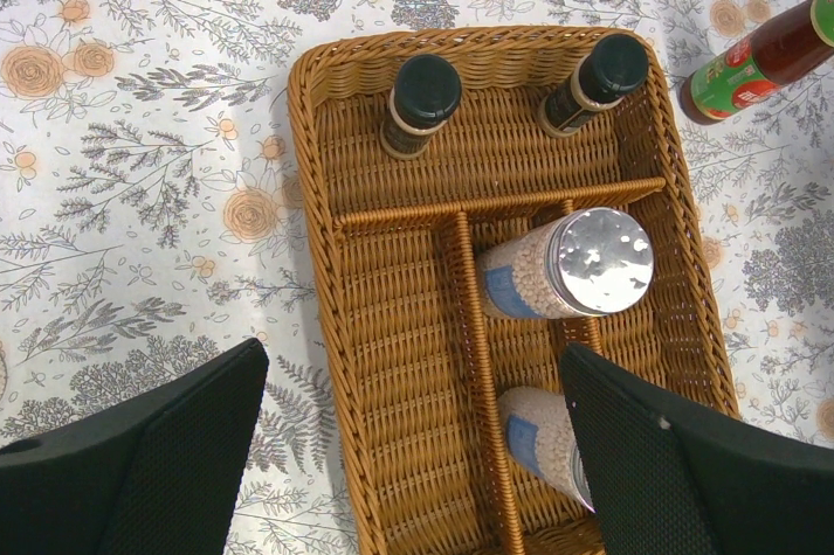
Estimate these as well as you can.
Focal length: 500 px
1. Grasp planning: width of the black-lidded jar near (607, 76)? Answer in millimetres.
37 millimetres
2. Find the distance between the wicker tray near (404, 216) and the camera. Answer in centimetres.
34.2 centimetres
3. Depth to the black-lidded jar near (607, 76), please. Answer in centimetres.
32.4 centimetres
